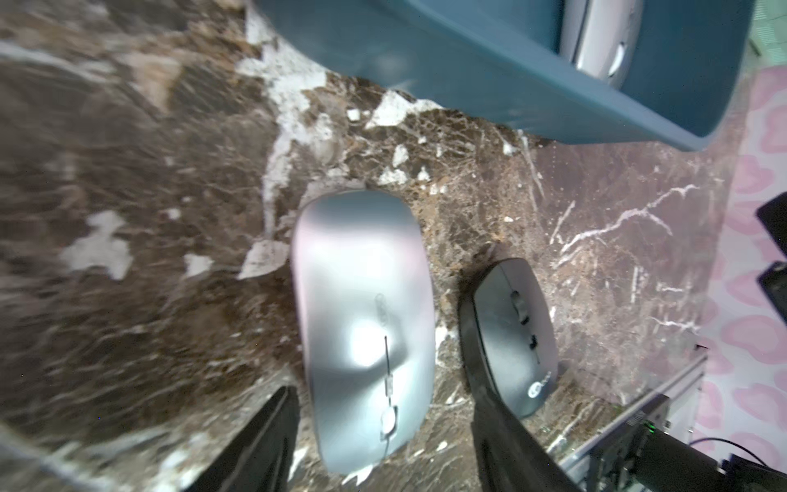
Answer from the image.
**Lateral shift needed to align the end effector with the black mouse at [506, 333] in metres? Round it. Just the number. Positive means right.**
+0.06

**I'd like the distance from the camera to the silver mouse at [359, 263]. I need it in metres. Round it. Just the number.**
0.10

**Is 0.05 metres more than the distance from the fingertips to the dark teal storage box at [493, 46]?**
No.

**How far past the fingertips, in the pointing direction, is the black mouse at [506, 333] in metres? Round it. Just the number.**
0.05

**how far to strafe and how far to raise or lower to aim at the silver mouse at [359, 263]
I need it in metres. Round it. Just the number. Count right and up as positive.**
(-0.01, +0.04)

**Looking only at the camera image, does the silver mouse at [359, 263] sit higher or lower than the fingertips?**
Higher.

